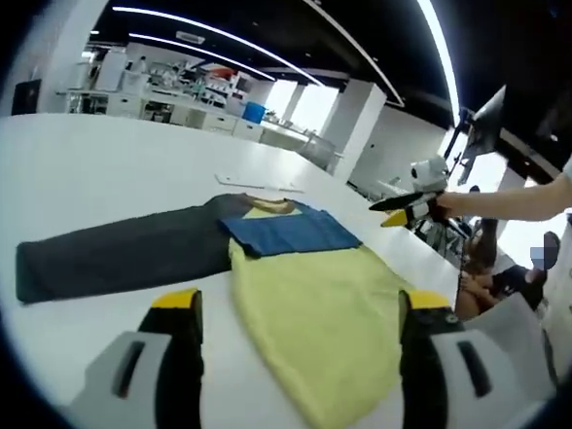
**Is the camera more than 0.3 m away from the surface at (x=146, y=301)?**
No

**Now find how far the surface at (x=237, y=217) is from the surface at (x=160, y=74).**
6.08 m

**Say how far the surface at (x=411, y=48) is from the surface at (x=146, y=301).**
3.68 m

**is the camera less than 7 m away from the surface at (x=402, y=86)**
Yes

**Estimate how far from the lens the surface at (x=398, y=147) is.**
4.44 m

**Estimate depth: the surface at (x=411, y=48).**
1.86 m

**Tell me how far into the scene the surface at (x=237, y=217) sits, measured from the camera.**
0.37 m

